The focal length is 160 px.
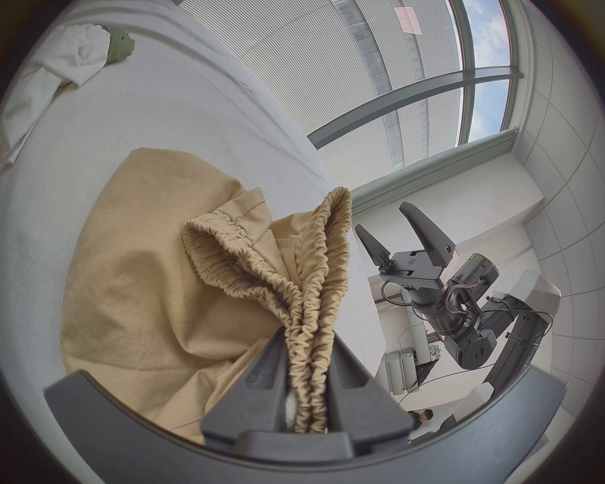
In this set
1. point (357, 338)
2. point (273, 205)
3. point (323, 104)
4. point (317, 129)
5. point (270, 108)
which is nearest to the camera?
point (273, 205)

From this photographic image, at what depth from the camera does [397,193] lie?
1.616m

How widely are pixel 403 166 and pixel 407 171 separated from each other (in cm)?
10.0

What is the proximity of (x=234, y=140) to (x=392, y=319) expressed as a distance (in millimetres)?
2587

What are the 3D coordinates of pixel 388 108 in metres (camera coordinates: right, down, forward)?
(0.624, -0.982, 0.893)

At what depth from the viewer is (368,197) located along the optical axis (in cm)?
163.4

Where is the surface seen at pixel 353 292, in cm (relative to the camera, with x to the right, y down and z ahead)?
(17.4, 17.2, 53.5)

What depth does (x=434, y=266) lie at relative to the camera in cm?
14.9

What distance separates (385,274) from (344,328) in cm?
23.3

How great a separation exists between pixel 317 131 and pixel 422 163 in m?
1.080

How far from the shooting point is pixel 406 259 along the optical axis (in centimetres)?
20.2

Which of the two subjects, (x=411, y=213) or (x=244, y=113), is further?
(x=244, y=113)

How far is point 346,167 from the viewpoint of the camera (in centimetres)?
140.1

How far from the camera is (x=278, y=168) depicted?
0.387m

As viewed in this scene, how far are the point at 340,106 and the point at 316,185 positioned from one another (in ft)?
2.911

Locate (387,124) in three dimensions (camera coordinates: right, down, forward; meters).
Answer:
(0.677, -0.945, 1.034)

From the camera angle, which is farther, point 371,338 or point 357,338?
point 371,338

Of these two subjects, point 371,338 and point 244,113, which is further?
point 371,338

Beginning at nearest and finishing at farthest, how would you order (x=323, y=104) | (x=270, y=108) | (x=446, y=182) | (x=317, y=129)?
1. (x=270, y=108)
2. (x=323, y=104)
3. (x=317, y=129)
4. (x=446, y=182)

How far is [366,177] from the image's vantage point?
152.9cm

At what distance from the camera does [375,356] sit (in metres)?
0.549

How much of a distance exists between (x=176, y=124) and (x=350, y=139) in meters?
1.325

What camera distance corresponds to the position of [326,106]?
3.211ft
